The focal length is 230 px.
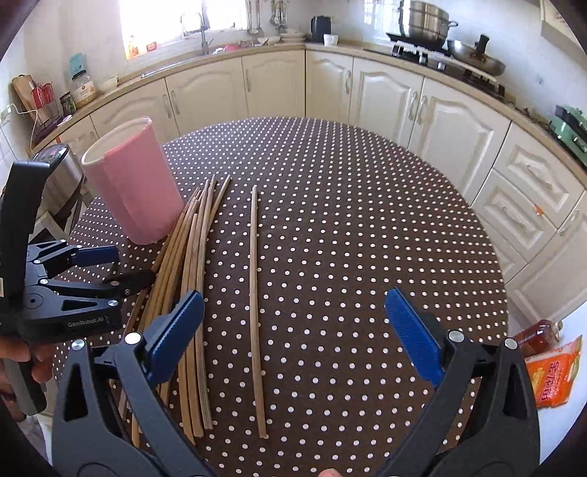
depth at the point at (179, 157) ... 13 inches
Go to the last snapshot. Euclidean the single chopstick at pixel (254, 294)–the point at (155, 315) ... 4 inches
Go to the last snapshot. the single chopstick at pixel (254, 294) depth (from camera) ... 7 inches
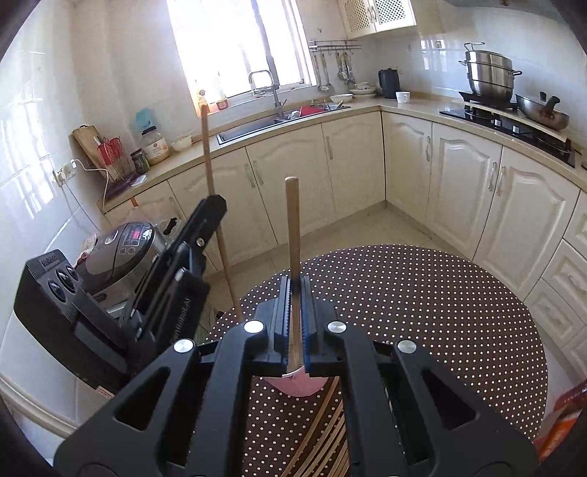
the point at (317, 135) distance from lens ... 47 inches
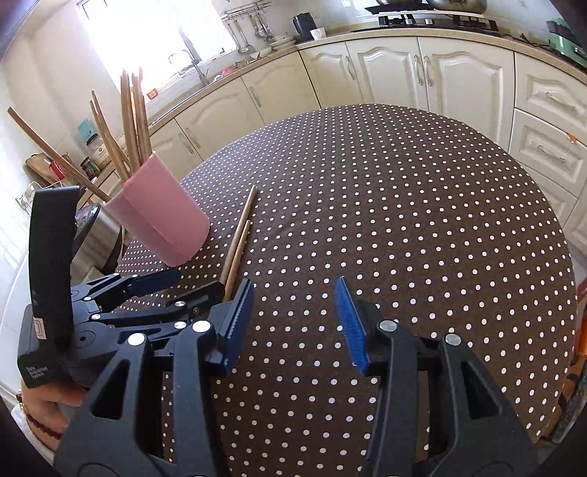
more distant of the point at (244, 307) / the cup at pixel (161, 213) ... the cup at pixel (161, 213)
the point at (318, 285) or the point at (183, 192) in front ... the point at (318, 285)
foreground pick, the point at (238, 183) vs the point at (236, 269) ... the point at (236, 269)
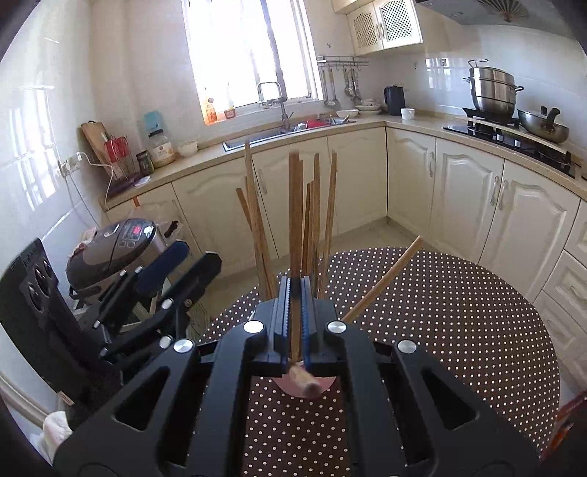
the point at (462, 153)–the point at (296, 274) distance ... 45 inches
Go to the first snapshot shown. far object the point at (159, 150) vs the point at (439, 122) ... the point at (439, 122)
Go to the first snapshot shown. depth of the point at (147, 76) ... 30 inches
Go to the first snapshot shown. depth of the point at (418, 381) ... 5 inches
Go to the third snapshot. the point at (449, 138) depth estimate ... 8 inches
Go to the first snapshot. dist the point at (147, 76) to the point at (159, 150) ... 42 inches
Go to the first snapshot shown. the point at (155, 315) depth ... 6 inches
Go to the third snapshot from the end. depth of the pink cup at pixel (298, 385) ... 8 inches
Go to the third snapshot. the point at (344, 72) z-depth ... 41 inches
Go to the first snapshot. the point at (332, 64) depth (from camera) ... 42 inches
